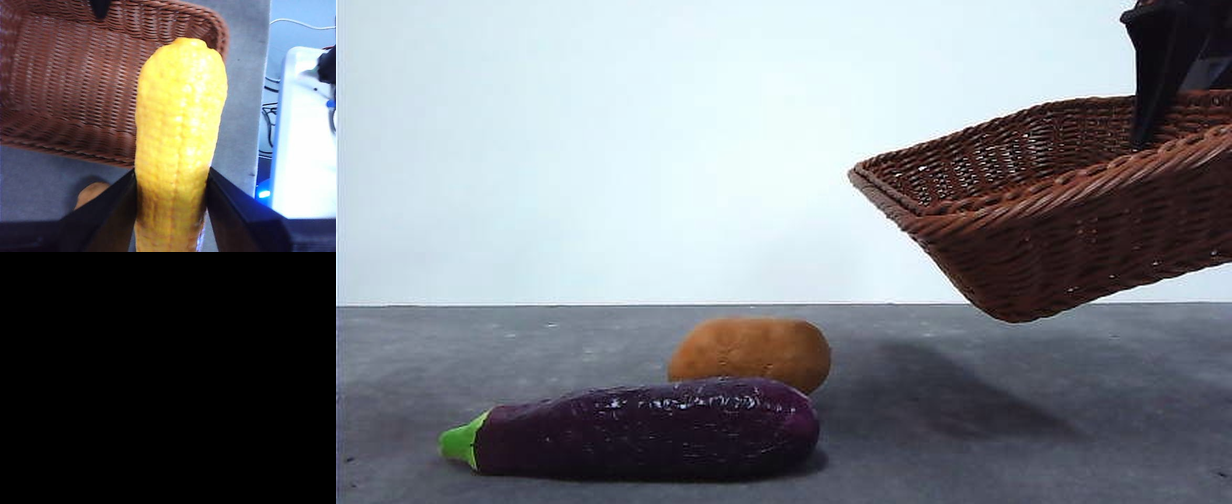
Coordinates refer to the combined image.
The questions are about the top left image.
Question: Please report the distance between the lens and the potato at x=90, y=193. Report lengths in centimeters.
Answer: roughly 33.0 centimeters

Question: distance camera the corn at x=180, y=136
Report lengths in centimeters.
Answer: roughly 9.8 centimeters

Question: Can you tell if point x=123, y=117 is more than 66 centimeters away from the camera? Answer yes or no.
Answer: no

